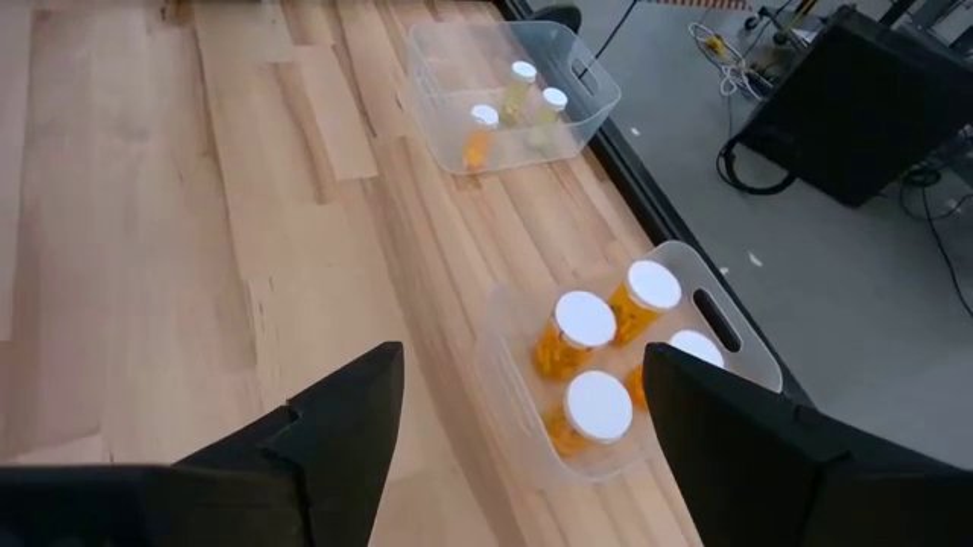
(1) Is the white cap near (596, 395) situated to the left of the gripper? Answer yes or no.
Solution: No.
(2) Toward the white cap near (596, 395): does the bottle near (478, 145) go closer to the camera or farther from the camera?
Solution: Closer.
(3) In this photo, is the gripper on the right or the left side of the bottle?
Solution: Right.
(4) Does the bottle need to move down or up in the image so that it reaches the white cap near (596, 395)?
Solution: Down.
